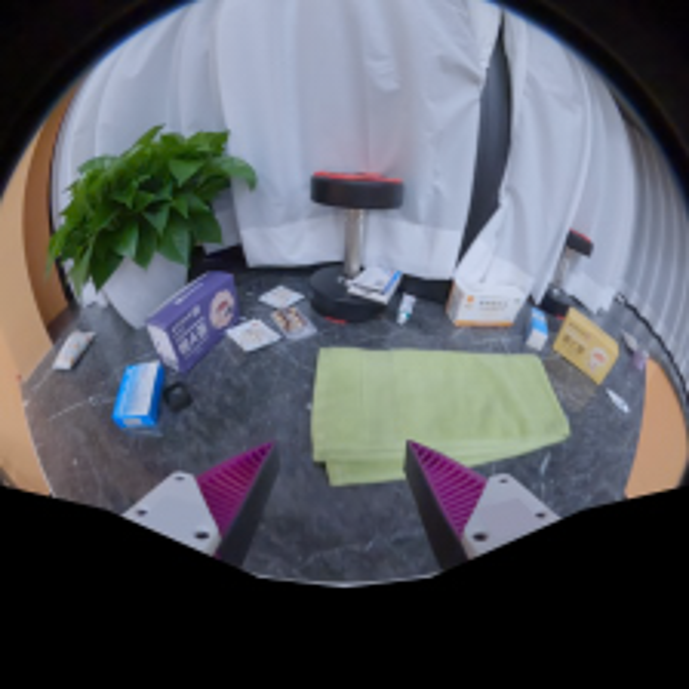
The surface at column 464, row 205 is 9 in above the table.
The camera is 11 in above the table.
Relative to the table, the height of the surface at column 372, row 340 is 0 in.
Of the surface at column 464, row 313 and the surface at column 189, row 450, the surface at column 189, row 450 is lower.
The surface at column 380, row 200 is 9 in above the table.
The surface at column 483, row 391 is 1 in above the table.
